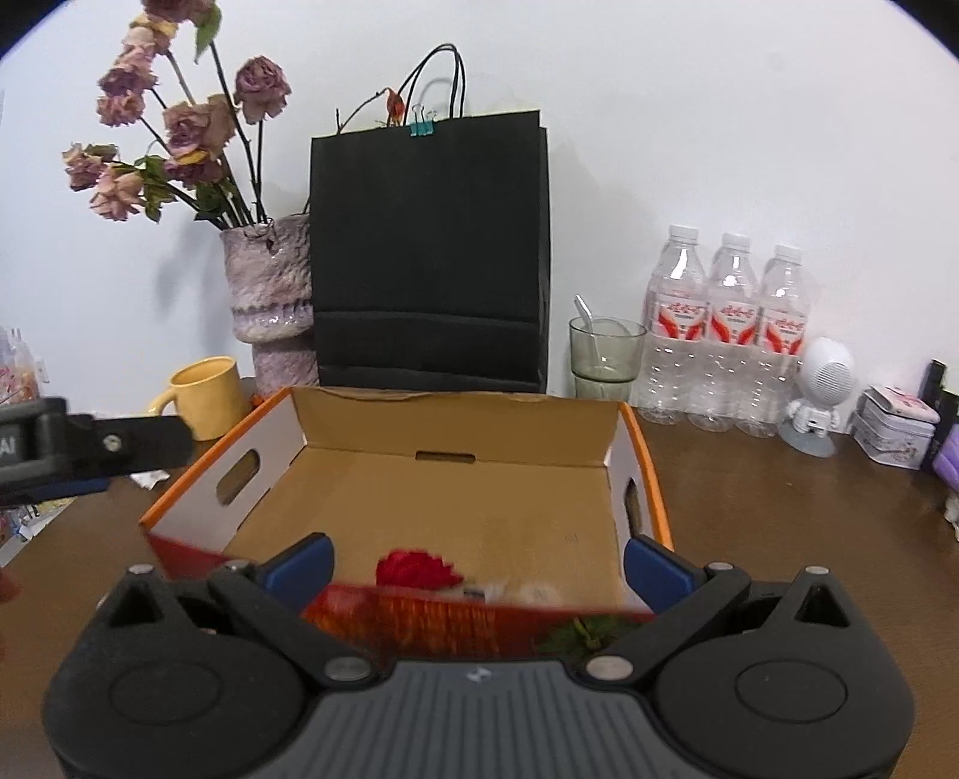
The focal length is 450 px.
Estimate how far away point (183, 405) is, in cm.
44.8
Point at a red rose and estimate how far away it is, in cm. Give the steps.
Position in the image: (416, 568)
Edge pixels: (376, 566), (460, 574)
Size in the image = √((460 − 376)² + (574 − 566)²) = 84 px
Actual size ≈ 5.1 cm
Distance = focal length × actual size ÷ size in the image = 450 × 5.1 ÷ 84 = 27.3 cm
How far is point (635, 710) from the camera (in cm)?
4.6
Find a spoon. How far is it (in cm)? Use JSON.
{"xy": [585, 314], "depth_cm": 50.8}
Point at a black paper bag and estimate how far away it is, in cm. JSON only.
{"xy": [429, 252], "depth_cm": 41.0}
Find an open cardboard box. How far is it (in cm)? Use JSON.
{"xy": [455, 425], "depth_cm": 41.6}
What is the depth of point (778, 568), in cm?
28.6
